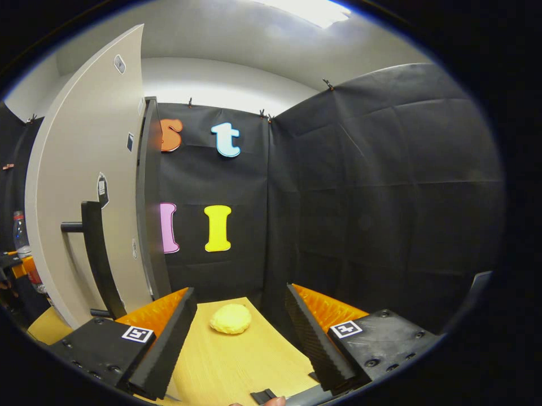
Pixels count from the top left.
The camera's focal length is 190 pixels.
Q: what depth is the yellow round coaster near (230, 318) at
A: 0.554 meters.
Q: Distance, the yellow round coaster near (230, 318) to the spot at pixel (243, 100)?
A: 1.702 meters.
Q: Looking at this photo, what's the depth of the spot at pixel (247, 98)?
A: 1.341 meters.
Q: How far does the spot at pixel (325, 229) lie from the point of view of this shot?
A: 0.842 meters.
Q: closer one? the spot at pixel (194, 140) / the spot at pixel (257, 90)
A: The spot at pixel (194, 140).
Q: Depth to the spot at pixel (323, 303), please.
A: 0.105 meters.
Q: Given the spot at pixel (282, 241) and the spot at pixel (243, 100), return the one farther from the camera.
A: The spot at pixel (243, 100).
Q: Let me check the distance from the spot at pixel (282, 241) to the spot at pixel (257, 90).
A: 1.521 meters.
